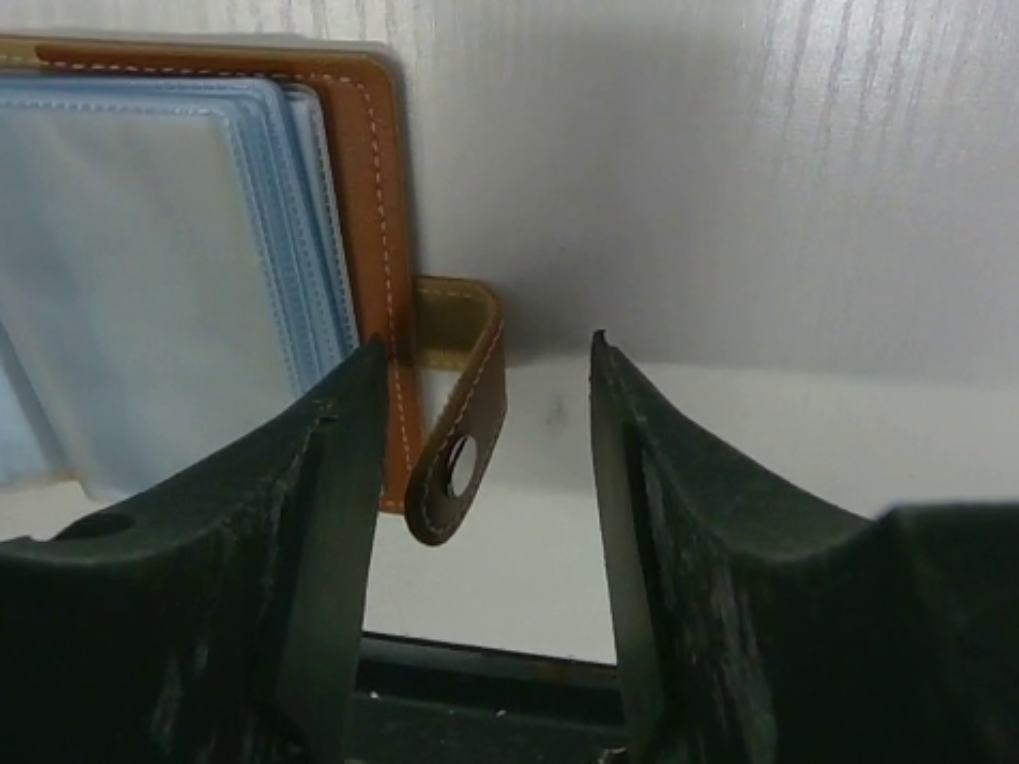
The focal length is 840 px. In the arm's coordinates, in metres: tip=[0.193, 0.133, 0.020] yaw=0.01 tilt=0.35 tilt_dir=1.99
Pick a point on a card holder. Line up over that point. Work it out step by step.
Card holder: at (433, 322)
Spot straight below the gripper: (487, 368)
Offset right in the picture ≈ -0.011 m
Offset up in the picture ≈ 0.004 m
Picture right, in the arm's axes = (cos(yaw), sin(yaw)) = (cos(0.01), sin(0.01)) = (1.000, 0.010)
Picture up, in the arm's axes = (-sin(yaw), cos(yaw)) = (-0.010, 1.000)
Move = offset right × picture right + offset up × picture up = -0.011 × (1.000, 0.010) + 0.004 × (-0.010, 1.000) = (-0.011, 0.004) m
Goal = tip + move = (0.193, 0.133) + (-0.011, 0.004) = (0.182, 0.137) m
Length of the move = √((-0.011)² + 0.004²) = 0.012 m
Lined up to begin with (within 0.02 m)? 0.012 < 0.02, so yes
